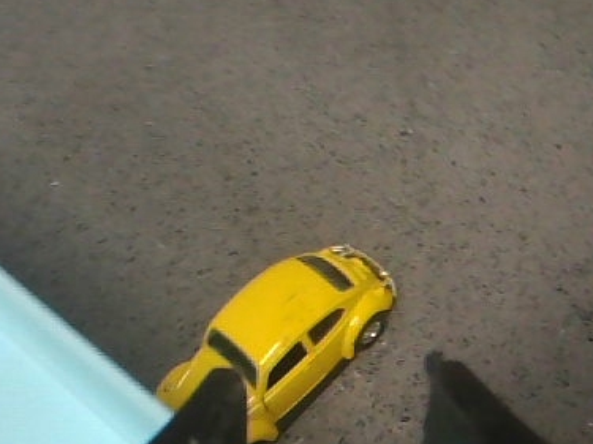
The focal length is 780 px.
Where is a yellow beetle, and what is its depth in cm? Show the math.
Position in the image: (313, 308)
Edge pixels: (234, 298), (321, 381)
Apparent size = sqrt((321 - 234)^2 + (381 - 298)^2) = 120 px
Actual size ≈ 4.7 cm
Distance from the camera = focal length * actual size / apparent size = 780 * 4.7 / 120 = 30.6 cm
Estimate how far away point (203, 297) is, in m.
0.356
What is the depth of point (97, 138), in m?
0.434
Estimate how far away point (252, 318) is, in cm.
28.8
